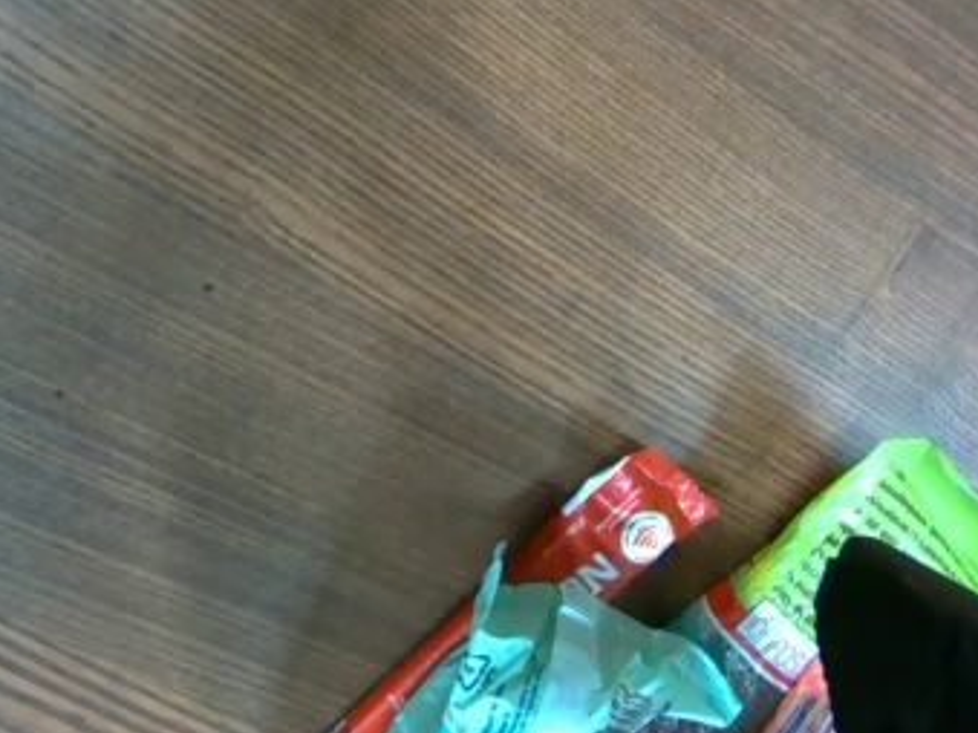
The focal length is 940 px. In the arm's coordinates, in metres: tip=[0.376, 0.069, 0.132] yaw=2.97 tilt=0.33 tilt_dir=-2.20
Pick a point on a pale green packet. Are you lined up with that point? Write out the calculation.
Pale green packet: at (561, 676)
Spot straight below the gripper: (271, 301)
Offset right in the image ≈ 0.064 m
Offset up in the image ≈ -0.080 m
Image right, in the arm's axes = (cos(yaw), sin(yaw)) = (cos(2.97), sin(2.97)) = (-0.985, 0.171)
Image up, in the arm's axes = (-sin(yaw), cos(yaw)) = (-0.171, -0.985)
Move = offset right × image right + offset up × image up = 0.064 × (-0.985, 0.171) + (-0.080) × (-0.171, -0.985) = (-0.049, 0.090) m
New position = tip + move = (0.376, 0.069) + (-0.049, 0.090) = (0.327, 0.159) m
Length of the move = √((-0.049)² + 0.090²) = 0.102 m
Lined up (within 0.02 m)? 0.102 ≥ 0.02, so no
